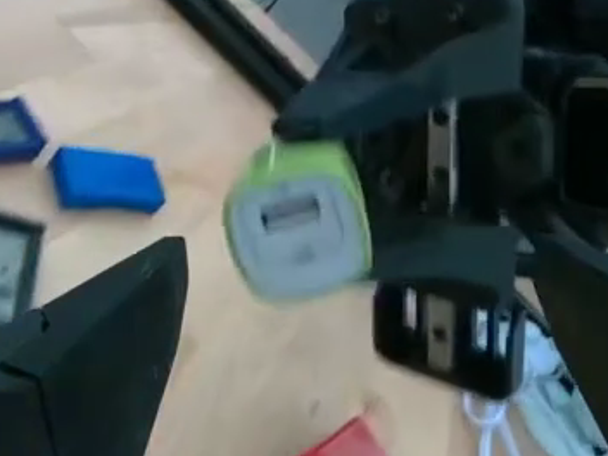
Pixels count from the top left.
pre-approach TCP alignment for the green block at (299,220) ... Left 0.012 metres, up 0.005 metres
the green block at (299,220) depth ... 0.112 metres
